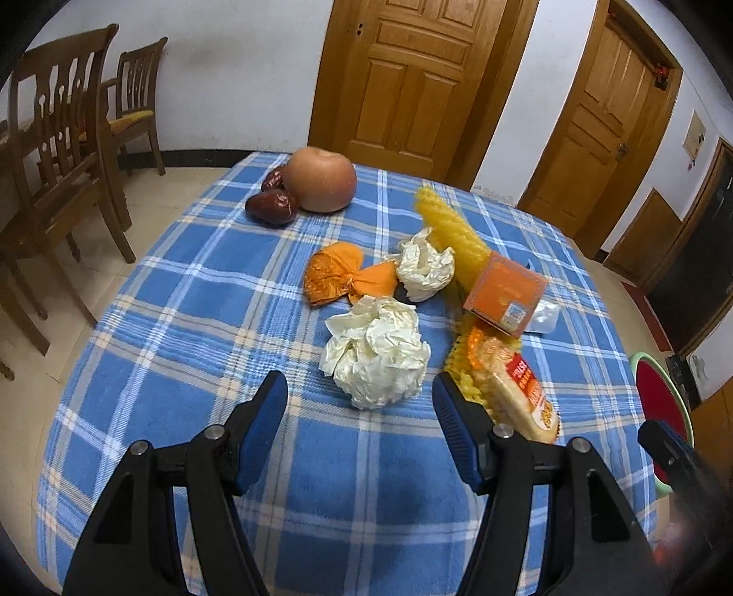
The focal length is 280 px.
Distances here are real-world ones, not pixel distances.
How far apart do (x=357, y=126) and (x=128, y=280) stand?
166.0 cm

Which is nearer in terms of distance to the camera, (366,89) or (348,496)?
(348,496)

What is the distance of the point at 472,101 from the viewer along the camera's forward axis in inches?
48.83

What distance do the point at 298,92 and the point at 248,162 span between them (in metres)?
1.18

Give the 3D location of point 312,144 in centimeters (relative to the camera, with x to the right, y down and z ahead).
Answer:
(-28.1, -87.7, 135.8)

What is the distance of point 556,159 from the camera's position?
140.4 cm

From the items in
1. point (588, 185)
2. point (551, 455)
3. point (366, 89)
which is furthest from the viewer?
point (588, 185)

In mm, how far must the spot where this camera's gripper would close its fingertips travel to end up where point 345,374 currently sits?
9

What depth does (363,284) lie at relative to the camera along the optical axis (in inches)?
7.82

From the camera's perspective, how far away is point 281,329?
0.18m

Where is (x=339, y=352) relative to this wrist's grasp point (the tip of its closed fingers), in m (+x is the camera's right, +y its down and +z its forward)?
(-0.012, -0.010, 0.009)

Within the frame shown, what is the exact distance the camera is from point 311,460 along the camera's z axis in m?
0.13

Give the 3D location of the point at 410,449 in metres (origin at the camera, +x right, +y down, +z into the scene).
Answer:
(0.027, 0.083, 0.143)

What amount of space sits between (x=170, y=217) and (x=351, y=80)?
1.22 m

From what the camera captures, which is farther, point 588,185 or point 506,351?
point 588,185

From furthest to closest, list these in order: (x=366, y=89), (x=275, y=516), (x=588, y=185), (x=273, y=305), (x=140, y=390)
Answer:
(x=588, y=185), (x=366, y=89), (x=273, y=305), (x=140, y=390), (x=275, y=516)

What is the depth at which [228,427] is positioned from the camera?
0.07 meters

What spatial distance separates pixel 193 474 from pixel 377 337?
100 mm

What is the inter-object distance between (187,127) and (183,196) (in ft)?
1.60

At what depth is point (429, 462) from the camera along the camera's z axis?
13.9 cm

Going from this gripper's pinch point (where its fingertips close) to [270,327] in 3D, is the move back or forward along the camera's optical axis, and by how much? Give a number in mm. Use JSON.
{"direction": "forward", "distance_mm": 49}

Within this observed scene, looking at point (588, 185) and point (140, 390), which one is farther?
point (588, 185)

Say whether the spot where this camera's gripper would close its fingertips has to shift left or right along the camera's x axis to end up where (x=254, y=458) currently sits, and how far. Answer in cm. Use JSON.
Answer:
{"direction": "left", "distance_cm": 3.3}

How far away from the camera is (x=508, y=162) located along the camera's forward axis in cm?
132.2

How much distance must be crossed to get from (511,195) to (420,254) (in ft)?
5.53

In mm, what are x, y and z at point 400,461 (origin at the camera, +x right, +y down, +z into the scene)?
(21, 88, 138)

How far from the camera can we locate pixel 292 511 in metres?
0.11
